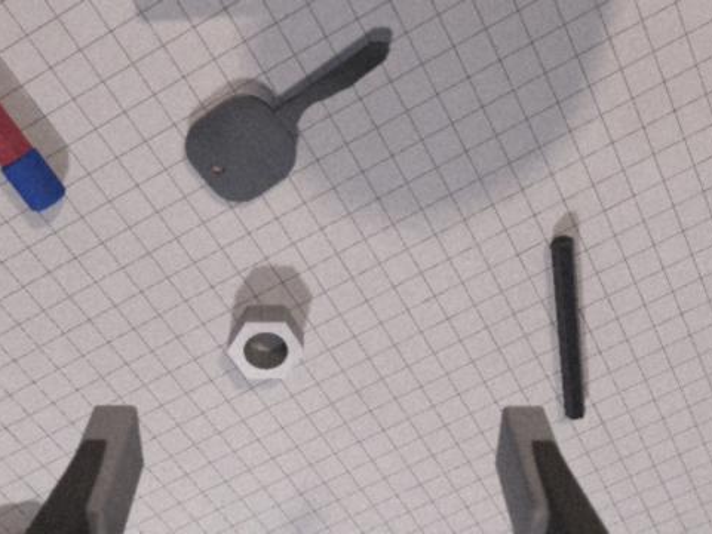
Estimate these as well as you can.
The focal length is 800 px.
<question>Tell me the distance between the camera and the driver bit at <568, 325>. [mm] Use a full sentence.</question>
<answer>The distance from the camera to the driver bit at <568, 325> is 239 mm.</answer>
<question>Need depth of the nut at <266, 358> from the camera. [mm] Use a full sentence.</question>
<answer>Relative to the camera, the nut at <266, 358> sits at a depth of 239 mm.</answer>
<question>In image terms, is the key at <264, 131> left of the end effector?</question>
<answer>yes</answer>
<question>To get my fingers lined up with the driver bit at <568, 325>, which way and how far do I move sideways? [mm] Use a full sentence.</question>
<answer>Compared with the fingertips, the driver bit at <568, 325> sits off to the side by 73 mm to the right.</answer>
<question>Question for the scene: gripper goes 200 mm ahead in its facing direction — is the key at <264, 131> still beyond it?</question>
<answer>no</answer>
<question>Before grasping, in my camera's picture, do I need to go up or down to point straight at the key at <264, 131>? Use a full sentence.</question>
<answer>Seen from the hand camera, aiming at the key at <264, 131> calls for a shift up.</answer>
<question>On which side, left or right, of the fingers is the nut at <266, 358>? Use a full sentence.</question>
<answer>With respect to the fingers, the nut at <266, 358> is located on the left.</answer>
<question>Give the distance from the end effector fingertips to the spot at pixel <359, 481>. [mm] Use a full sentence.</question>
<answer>From the fingertips, the distance to the spot at pixel <359, 481> comes to 134 mm.</answer>
